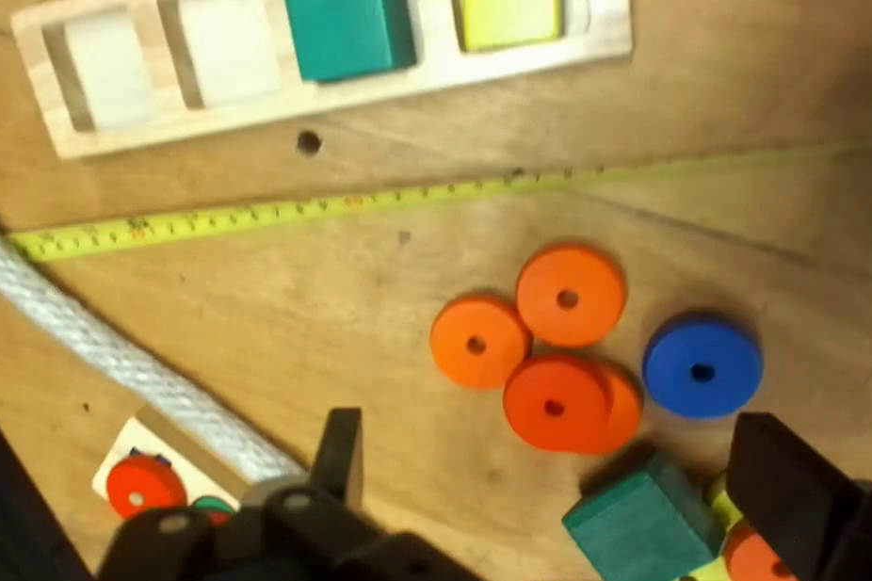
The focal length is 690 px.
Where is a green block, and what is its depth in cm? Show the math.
Location: (351, 38)
Edge pixels: (294, 41), (414, 41)
Size in pixels = 414 - 294 = 120 px
Real size: about 3.7 cm
Depth = focal length * real size / size in pixels = 690 * 3.7 / 120 = 21.3 cm
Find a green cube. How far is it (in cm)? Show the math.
Location: (642, 526)
Edge pixels: (592, 565), (700, 496)
Size in pixels = sqrt((700 - 592)^2 + (565 - 496)^2) = 128 px
Real size: about 4.6 cm
Depth = focal length * real size / size in pixels = 690 * 4.6 / 128 = 24.8 cm
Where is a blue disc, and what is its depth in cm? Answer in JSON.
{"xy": [702, 368], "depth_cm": 23.4}
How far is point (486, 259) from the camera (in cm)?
25.0
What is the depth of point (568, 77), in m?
0.219
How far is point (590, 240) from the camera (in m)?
0.237
